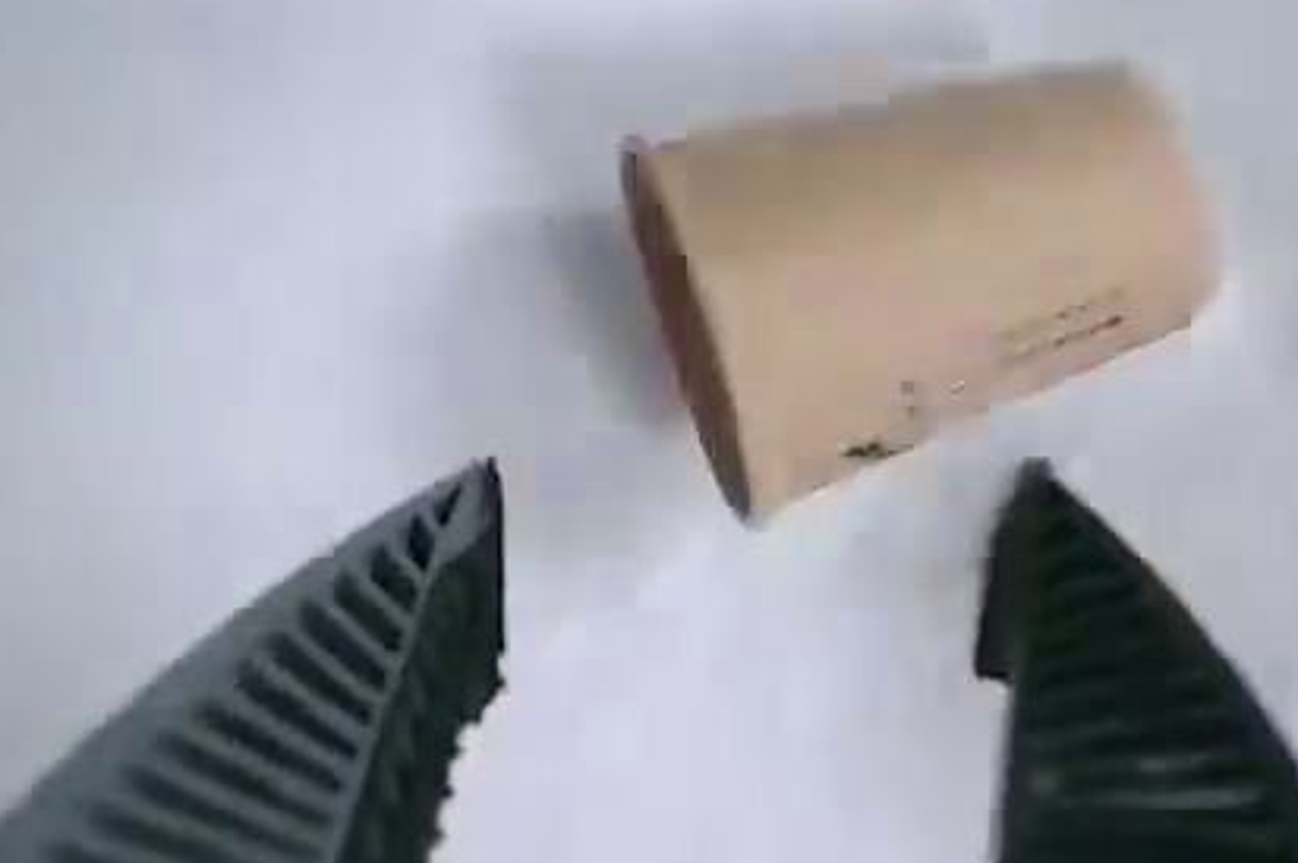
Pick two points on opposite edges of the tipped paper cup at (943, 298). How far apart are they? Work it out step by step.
True size ≈ 5.8 cm
Edges: (880, 101), (980, 410)
Apparent size = √((980 − 880)² + (410 − 101)²) = 325 px
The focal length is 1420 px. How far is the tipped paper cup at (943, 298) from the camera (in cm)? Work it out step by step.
Depth = focal length × true size ÷ apparent size = 1420 × 5.8 ÷ 325 = 25.3 cm
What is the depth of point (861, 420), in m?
0.231
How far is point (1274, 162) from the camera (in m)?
0.290
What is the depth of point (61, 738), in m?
0.309
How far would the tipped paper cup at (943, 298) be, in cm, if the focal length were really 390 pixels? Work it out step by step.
Depth = focal length × true size ÷ apparent size = 390 × 5.8 ÷ 325 = 7.0 cm
